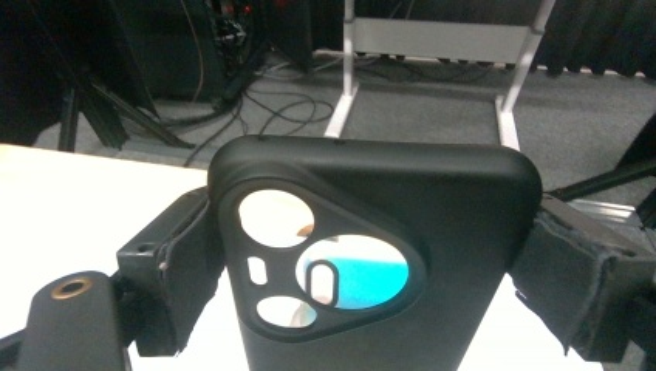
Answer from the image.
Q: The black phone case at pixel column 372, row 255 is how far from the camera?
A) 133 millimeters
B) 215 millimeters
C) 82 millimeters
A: C
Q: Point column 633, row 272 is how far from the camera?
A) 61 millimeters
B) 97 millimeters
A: A
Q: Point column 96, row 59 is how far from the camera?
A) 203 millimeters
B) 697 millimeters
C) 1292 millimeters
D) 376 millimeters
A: C
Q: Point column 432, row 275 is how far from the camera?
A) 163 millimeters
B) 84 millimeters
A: B
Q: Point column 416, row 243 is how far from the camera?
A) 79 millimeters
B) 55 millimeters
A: A
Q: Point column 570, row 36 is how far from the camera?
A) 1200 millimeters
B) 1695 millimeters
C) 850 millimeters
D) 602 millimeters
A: B
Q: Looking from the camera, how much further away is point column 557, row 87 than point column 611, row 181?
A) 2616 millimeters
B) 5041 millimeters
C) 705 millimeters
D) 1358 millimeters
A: C
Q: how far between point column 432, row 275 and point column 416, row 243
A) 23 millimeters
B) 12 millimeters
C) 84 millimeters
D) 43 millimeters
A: B
